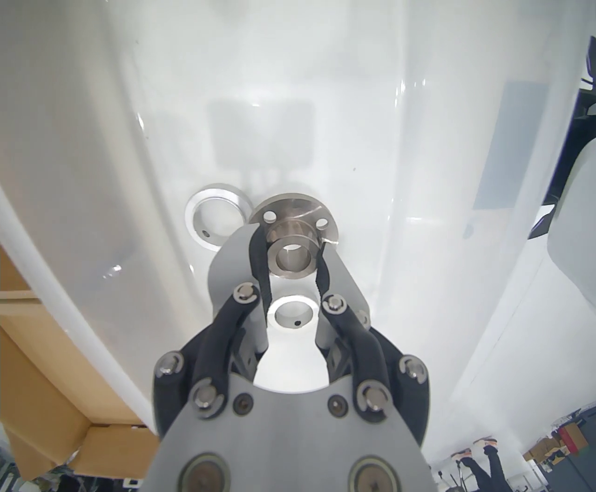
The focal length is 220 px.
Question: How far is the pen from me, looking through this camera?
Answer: This photo doesn't show any pen.

